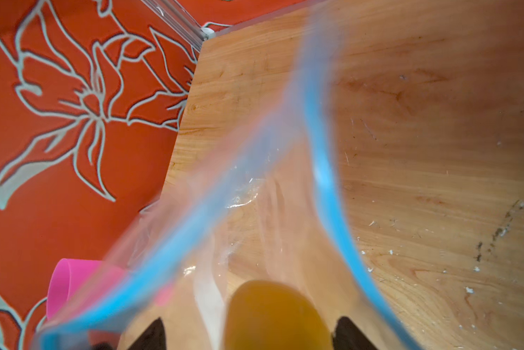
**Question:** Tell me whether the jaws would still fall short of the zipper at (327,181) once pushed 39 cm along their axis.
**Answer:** No

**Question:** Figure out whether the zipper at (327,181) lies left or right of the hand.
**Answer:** Right

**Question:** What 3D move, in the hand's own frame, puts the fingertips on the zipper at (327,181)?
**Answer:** 10.1 cm to the right, 3.6 cm down, 21.7 cm forward

